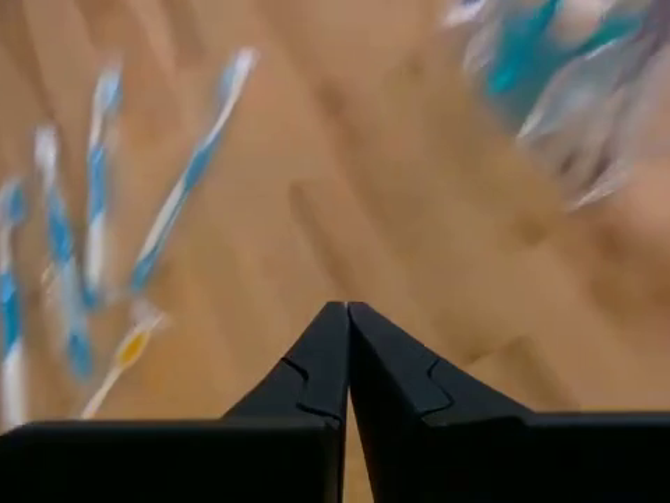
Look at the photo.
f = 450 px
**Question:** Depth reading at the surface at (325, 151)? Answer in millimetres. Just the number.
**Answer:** 316

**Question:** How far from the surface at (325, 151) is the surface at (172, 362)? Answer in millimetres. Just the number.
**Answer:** 172

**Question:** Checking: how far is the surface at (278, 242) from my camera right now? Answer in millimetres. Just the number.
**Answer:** 296

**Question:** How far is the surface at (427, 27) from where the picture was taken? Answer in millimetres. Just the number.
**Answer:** 346

